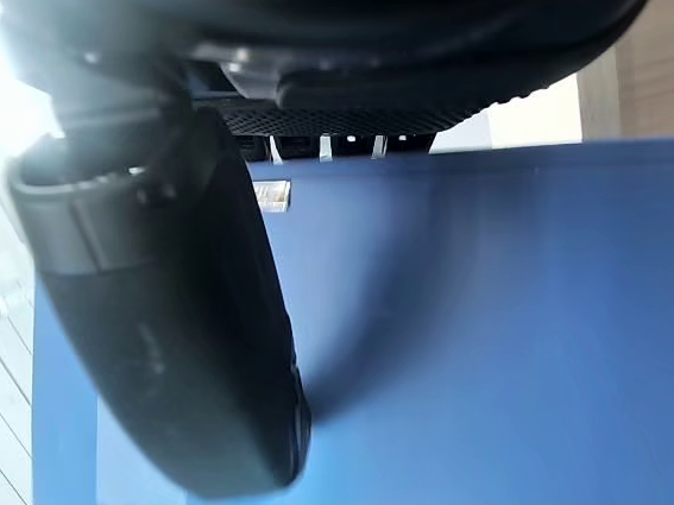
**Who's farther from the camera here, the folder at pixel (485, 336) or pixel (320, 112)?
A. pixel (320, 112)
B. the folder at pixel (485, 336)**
B.

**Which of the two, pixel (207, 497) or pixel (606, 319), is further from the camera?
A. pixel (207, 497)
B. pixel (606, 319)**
B.

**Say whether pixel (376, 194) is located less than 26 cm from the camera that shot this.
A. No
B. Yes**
B.

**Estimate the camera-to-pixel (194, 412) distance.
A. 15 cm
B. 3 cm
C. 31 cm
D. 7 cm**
D.

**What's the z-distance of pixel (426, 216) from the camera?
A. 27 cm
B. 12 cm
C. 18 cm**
B.

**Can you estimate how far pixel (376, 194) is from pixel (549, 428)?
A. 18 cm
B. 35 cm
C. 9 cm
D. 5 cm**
C.

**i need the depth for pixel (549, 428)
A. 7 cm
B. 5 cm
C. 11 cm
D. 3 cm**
C.

